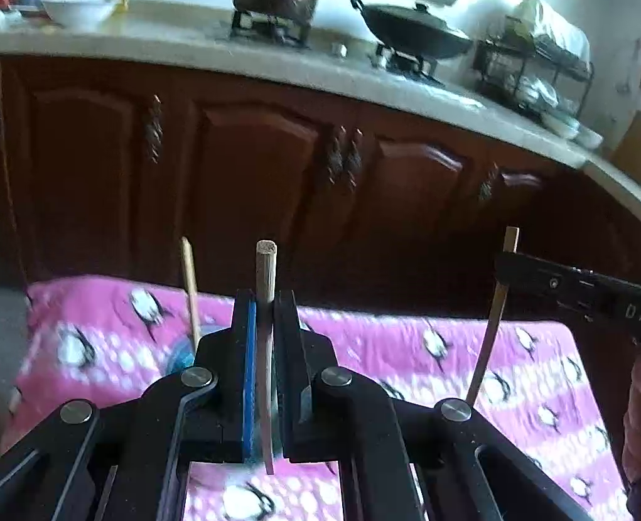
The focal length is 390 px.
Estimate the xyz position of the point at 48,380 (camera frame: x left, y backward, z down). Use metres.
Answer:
(0.287, -0.332, 0.143)

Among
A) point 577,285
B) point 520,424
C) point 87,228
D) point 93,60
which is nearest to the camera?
point 577,285

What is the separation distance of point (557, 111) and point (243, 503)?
1451 millimetres

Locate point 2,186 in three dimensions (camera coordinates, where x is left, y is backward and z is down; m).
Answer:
(0.758, -0.686, -0.156)

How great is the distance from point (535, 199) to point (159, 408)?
47.54 inches

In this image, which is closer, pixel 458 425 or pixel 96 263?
pixel 458 425

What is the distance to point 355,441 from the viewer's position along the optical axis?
0.07 meters

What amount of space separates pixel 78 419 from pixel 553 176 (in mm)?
1235

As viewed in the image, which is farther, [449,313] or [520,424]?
[449,313]

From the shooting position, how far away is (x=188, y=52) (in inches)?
23.95

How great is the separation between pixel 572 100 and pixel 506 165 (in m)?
0.71

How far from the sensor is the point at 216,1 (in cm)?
98.7

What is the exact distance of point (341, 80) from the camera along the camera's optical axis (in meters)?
0.70

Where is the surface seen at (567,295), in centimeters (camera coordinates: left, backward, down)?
(-12.7, -16.9, 2.2)

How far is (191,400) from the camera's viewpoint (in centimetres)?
7.5

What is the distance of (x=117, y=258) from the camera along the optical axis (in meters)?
0.89

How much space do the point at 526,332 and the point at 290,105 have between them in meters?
0.62

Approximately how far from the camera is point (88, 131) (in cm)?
67.1

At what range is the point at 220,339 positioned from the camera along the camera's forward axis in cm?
9.8

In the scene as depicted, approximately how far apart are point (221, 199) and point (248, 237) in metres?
0.12

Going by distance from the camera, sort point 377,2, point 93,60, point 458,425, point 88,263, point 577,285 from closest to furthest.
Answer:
point 458,425 → point 577,285 → point 93,60 → point 88,263 → point 377,2

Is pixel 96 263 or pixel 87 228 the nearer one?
pixel 87 228

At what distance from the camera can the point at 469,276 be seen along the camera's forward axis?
3.861 ft
